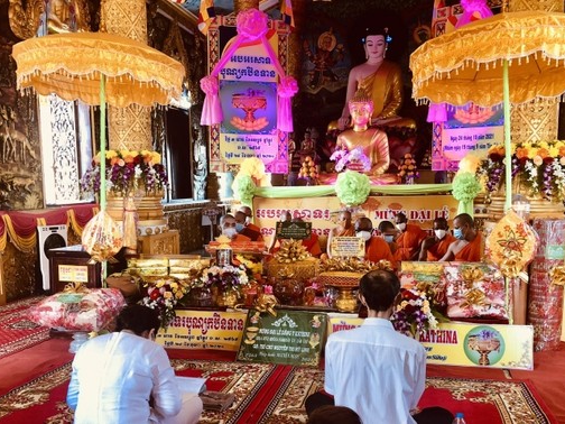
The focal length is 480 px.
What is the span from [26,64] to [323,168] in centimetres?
965

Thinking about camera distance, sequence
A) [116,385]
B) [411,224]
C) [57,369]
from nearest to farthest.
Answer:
[116,385] → [57,369] → [411,224]

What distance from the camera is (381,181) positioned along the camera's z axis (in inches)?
362

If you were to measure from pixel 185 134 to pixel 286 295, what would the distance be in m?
8.87

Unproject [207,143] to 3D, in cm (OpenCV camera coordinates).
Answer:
(-219, -202, 1415)

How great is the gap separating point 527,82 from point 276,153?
586 cm

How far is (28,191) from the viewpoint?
824 centimetres

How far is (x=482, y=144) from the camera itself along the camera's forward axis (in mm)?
7969

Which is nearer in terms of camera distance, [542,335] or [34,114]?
[542,335]

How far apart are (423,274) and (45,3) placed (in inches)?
319

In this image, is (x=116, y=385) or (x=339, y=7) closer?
(x=116, y=385)

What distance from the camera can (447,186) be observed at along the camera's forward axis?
24.1 feet

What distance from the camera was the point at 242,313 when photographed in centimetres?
464

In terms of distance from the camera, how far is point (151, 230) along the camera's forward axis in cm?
701

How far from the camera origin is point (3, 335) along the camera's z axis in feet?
17.4

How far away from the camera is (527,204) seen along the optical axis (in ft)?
14.8

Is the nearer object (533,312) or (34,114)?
(533,312)

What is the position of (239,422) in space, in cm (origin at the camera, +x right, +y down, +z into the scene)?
(-29, 141, 322)

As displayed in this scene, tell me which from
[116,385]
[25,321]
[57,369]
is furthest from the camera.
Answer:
[25,321]

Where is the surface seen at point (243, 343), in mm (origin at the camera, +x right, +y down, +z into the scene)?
(-356, 1213, 4434)

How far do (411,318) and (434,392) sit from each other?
0.71m

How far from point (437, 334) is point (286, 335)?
53.0 inches

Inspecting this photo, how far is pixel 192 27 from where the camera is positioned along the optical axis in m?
13.1
